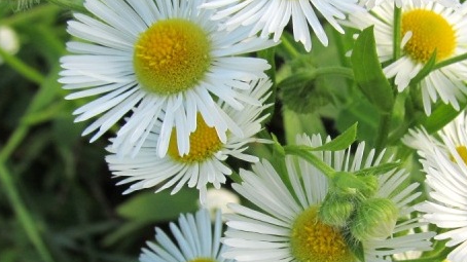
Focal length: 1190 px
What's the depth to the white daisy flower at <157, 59> (cm)?
11.5 cm
Work out how far the yellow disc floret at <171, 57> is from the camera's viewpoint. Give it in cm.
11.4 cm
